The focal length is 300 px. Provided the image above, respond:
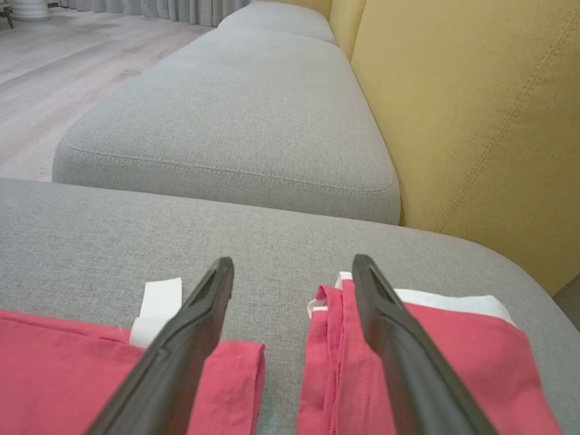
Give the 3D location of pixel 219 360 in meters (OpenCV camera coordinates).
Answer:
(-0.040, 0.082, 0.163)

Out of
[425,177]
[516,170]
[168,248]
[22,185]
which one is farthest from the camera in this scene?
[425,177]

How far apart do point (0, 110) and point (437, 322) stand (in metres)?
1.697

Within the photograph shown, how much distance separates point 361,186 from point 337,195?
0.139ft

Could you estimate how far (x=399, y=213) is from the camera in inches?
19.51

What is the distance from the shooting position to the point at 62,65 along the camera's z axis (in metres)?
1.671

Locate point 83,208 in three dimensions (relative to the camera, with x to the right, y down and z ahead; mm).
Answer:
(-194, -9, 277)

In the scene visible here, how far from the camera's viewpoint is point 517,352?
0.589 feet

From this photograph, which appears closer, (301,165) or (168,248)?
(168,248)

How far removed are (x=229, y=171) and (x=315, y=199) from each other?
13.2 cm

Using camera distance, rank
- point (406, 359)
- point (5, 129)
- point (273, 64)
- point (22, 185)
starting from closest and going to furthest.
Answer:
point (406, 359) < point (22, 185) < point (273, 64) < point (5, 129)

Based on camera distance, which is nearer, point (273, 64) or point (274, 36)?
point (273, 64)

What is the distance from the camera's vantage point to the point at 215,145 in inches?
17.84

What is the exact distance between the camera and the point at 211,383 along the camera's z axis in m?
0.156

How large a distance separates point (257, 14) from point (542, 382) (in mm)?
1931

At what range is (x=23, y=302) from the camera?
0.594ft

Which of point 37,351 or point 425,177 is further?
point 425,177

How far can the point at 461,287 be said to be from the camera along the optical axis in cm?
27.6

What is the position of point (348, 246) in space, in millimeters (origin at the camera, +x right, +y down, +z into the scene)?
(58, 29, 294)

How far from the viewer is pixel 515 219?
0.404 meters

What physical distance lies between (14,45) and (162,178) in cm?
235.7

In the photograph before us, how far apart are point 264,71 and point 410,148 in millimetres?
400

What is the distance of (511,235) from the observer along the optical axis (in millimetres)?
419
